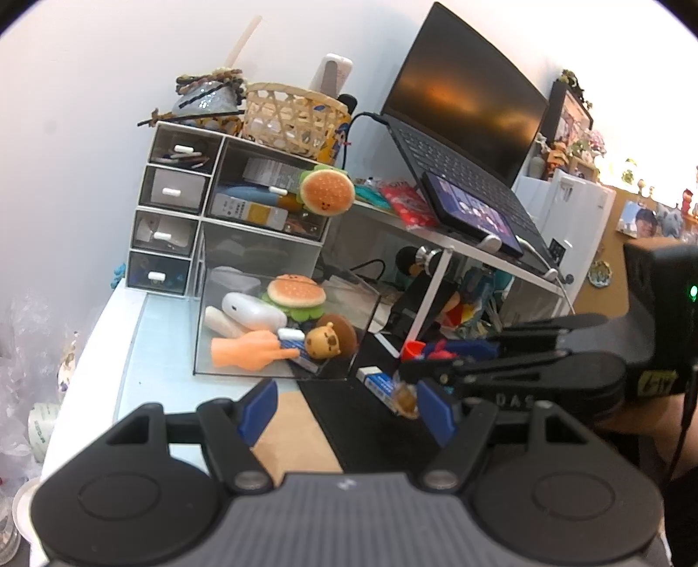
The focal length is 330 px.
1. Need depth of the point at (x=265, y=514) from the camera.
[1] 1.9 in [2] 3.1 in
1
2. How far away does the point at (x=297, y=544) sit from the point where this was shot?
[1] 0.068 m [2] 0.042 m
2
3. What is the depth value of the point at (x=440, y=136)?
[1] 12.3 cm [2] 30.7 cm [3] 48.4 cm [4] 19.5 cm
3
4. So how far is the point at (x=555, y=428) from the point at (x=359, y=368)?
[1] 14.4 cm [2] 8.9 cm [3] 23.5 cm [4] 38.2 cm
3
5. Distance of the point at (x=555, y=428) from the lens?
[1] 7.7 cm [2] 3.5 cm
1
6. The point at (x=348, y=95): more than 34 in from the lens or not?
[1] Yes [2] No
2
